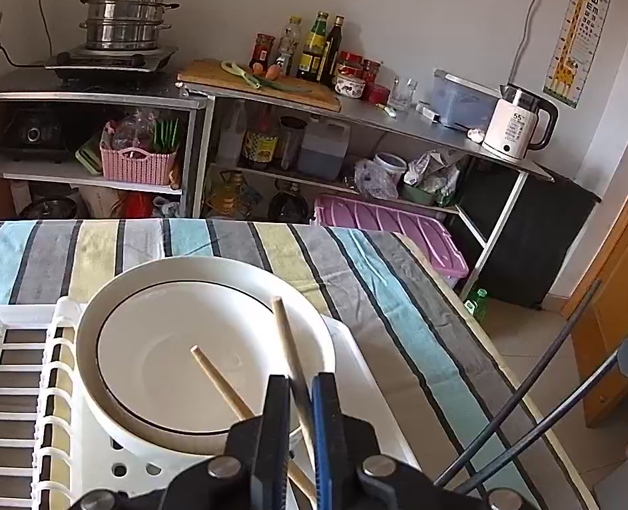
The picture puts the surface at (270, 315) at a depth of 0.9 feet.
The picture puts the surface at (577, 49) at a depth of 4.6 feet.
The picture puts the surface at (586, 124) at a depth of 5.3 feet.
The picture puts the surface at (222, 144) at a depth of 4.5 feet.
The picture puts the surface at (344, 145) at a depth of 4.7 feet.
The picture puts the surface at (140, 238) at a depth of 1.3 feet.
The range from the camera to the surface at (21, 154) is 3.4 feet.
